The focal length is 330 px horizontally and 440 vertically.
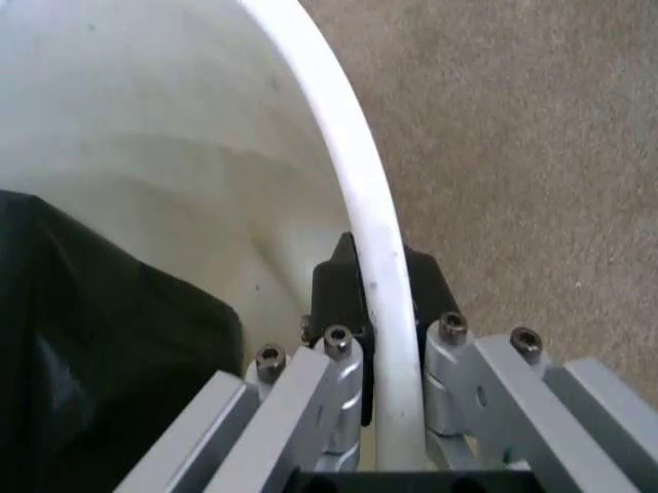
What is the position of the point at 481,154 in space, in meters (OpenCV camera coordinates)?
(0.162, -0.073, 0.341)

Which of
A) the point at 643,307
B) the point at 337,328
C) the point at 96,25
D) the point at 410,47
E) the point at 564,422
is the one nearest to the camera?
the point at 564,422

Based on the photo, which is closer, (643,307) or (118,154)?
(118,154)

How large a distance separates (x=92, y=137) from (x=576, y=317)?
1.276ft

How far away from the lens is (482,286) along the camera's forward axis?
33.1 centimetres

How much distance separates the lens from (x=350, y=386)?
0.087 m

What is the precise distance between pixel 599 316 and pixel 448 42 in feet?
0.819

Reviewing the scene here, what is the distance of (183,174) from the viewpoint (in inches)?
7.97

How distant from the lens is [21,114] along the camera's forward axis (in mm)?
169

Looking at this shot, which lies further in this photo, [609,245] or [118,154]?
[609,245]

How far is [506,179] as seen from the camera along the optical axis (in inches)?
13.00

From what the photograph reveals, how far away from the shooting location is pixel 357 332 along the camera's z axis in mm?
93

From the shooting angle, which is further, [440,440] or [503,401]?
[440,440]

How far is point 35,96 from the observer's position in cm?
16.7

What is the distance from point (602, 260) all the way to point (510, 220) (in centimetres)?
7.9

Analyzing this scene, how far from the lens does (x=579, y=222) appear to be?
304mm

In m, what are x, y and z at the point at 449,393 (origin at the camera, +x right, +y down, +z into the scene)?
(0.034, 0.029, 0.089)

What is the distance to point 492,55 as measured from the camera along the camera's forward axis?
1.124 feet

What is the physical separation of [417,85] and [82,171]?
1.050ft

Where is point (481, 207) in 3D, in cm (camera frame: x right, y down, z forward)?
(16.0, -3.1, 33.7)

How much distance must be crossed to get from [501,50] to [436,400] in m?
0.344

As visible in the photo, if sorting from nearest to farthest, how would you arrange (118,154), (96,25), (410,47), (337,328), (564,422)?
(564,422), (337,328), (96,25), (118,154), (410,47)

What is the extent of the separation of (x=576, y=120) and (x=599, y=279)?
0.371 feet
